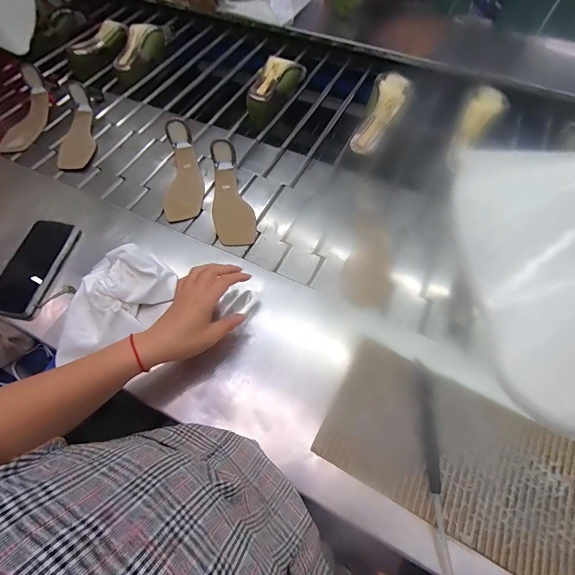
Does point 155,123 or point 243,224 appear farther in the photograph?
point 155,123

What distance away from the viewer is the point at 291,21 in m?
0.92

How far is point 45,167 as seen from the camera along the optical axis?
707 millimetres

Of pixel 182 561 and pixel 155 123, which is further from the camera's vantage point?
pixel 155 123

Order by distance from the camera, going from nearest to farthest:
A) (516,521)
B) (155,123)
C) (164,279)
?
(516,521), (164,279), (155,123)

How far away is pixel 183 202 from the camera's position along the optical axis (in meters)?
0.63

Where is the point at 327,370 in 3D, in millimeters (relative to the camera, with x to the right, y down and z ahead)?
(54, 112, 440)

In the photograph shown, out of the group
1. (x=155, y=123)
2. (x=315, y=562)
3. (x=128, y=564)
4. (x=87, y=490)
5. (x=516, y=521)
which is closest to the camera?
(x=128, y=564)

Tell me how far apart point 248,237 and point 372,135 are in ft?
1.12

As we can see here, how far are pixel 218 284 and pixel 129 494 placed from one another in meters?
0.24

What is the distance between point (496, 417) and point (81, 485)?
1.400 feet

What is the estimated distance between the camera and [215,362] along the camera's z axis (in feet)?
1.52

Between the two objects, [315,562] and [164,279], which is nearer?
[315,562]

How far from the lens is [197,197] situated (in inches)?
25.30

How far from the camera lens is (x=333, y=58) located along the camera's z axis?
2.966 ft

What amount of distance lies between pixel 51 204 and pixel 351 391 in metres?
0.63

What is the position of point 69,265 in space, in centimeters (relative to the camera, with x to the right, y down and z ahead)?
(-35.1, -3.5, 52.4)

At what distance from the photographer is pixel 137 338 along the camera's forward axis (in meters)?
0.38

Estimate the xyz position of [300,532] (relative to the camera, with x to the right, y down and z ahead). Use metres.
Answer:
(0.013, 0.240, 0.321)

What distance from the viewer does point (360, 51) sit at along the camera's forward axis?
33.61 inches

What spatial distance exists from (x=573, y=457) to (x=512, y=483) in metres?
0.08

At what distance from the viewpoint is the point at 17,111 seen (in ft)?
2.62

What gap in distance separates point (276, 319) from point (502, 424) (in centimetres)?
31.0
